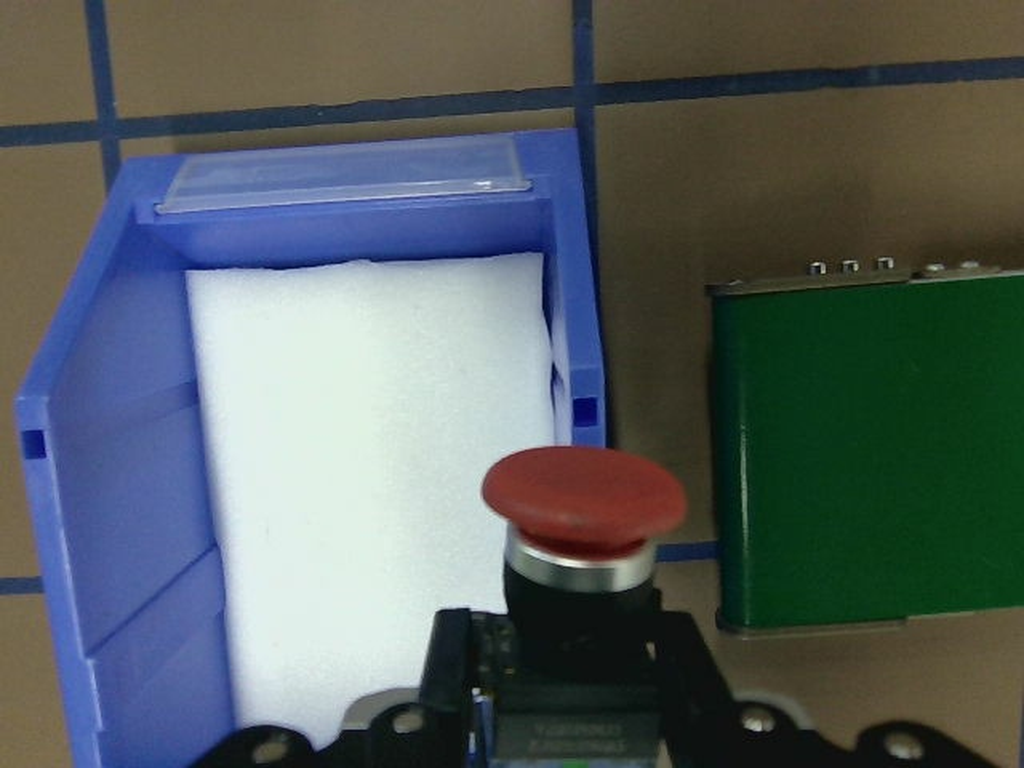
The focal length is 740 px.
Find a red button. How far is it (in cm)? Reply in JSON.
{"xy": [599, 500], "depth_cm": 13.3}
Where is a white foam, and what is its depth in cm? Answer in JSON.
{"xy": [368, 384], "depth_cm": 35.9}
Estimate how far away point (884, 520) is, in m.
0.329
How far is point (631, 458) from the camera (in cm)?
15.5
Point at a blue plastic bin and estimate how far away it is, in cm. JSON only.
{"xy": [108, 400], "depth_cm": 29.0}
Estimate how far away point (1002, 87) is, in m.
0.365
